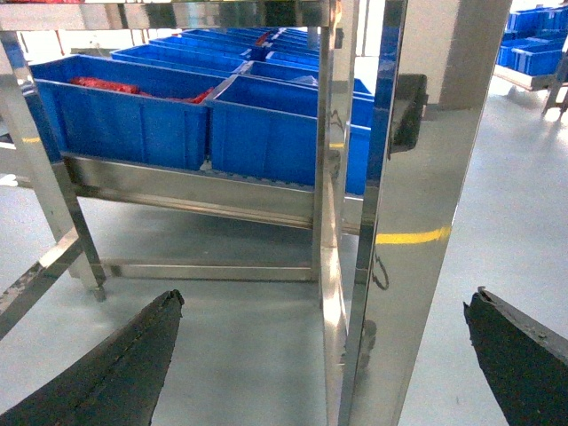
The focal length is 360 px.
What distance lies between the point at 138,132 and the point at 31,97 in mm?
215

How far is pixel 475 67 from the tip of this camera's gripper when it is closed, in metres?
0.11

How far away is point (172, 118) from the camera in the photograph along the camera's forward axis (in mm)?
811

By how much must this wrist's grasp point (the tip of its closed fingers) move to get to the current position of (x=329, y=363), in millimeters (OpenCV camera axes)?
(52, 198, 450)

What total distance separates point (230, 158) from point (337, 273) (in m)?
0.38

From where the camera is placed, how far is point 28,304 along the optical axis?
2.169 ft

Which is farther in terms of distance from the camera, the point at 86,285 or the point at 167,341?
the point at 86,285

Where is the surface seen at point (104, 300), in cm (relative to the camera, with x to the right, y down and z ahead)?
(-47.3, 20.3, 90.6)

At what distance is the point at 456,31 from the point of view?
0.441ft

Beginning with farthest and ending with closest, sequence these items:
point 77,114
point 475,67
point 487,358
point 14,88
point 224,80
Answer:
point 224,80, point 77,114, point 14,88, point 475,67, point 487,358

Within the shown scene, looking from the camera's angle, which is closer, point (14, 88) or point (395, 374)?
point (395, 374)

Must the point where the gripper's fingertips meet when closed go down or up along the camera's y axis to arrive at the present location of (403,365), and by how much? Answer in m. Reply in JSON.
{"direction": "down", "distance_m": 0.073}

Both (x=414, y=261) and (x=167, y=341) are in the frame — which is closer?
(x=167, y=341)

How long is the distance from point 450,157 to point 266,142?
714mm

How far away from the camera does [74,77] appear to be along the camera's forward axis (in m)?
1.02

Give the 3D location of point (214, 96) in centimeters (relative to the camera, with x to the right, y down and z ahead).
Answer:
(-17.7, -29.2, 83.1)

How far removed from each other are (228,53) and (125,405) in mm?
1795

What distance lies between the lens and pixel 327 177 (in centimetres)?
72.8

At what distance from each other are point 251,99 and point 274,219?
442 millimetres

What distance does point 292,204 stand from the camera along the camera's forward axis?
0.86 m

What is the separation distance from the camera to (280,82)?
1.10m

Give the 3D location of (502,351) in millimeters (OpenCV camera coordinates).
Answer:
(50, 31, 84)

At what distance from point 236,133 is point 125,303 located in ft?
1.68

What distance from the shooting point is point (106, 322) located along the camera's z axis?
33.27 inches

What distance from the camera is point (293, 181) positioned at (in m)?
0.90

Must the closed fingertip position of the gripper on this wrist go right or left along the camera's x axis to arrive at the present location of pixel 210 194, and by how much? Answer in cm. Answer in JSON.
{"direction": "left", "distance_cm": 19.8}

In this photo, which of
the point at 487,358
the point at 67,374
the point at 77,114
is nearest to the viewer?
the point at 67,374
